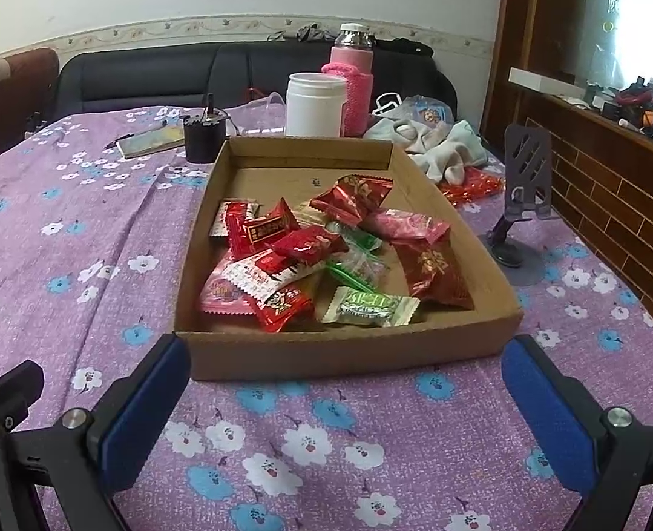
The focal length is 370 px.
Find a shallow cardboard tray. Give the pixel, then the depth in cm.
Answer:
[350, 354], 19.4 cm

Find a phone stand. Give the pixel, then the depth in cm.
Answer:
[523,197], 27.9 cm

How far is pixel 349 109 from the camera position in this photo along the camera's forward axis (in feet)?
1.78

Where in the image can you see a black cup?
[205, 136]

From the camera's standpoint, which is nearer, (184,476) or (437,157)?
(184,476)

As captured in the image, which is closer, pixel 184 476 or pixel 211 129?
pixel 184 476

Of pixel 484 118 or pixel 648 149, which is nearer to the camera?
pixel 648 149

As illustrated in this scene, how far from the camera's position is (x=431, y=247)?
10.92 inches

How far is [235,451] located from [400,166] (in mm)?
350

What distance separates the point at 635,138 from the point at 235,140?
0.89m

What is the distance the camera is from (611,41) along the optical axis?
83.9 cm

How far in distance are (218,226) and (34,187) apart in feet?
1.04

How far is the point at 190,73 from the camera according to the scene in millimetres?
1319

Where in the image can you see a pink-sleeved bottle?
(353, 82)

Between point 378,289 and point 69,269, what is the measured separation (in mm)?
256

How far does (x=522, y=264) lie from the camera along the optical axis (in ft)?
1.03

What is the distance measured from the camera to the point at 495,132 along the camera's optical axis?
150.6 centimetres

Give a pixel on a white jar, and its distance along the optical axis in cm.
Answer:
(314, 112), 46.1 cm

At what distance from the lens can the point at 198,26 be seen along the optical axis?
1.40 meters

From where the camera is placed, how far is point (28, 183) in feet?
1.24

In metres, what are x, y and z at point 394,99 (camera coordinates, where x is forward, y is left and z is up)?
(1.418, -0.281, 0.686)

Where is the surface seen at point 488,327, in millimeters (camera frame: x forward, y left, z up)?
(201, -94, -38)
